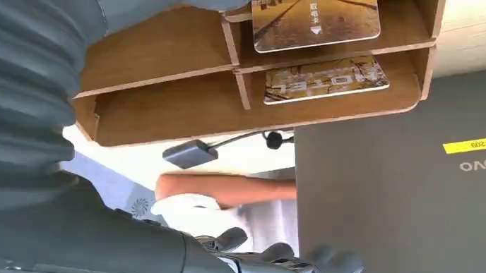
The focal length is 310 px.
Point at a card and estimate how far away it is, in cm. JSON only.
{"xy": [294, 24], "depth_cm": 14.6}
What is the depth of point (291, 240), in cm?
60.5
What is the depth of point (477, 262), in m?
0.220
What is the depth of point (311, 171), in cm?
30.1
